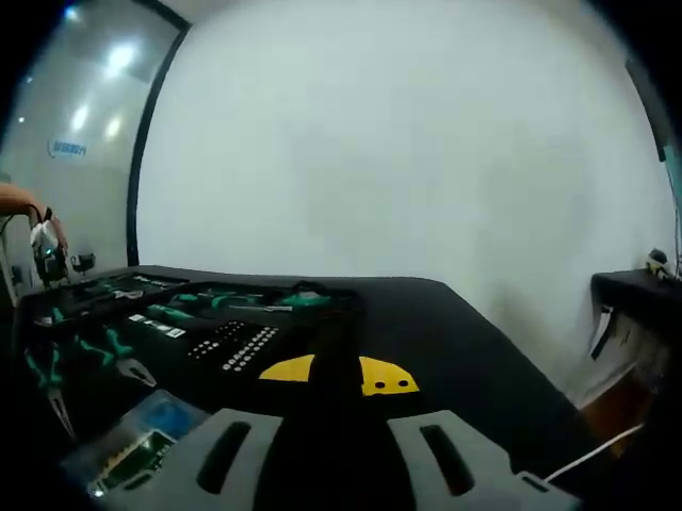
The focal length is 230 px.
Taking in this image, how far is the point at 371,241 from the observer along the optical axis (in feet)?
1.838

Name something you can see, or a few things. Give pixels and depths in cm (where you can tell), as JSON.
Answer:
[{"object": "open toolbox", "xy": [181, 319], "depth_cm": 19.4}, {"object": "blue packet", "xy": [134, 438]}, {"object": "white cable", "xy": [581, 459]}, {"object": "black table", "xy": [458, 351], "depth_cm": 17.7}, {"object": "dark shelf", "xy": [639, 293]}]

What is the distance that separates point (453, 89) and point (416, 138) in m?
0.221

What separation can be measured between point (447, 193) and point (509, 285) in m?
0.325

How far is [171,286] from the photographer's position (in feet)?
1.021

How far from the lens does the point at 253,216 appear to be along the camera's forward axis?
61.0 centimetres

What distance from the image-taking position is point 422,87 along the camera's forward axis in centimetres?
47.1

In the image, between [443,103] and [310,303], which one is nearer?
[310,303]

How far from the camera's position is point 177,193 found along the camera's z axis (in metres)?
0.660

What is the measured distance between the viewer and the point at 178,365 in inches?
4.31

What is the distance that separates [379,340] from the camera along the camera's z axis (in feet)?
0.665

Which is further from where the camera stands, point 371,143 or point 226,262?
point 226,262

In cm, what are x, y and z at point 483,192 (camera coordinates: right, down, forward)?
(37.6, -16.5, 48.8)

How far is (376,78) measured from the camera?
0.490 meters

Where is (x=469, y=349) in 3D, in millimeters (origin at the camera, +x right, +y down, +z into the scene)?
(125, 92, 178)

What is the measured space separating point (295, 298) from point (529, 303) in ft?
2.221

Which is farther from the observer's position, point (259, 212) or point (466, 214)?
point (259, 212)

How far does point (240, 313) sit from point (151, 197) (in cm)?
89.8
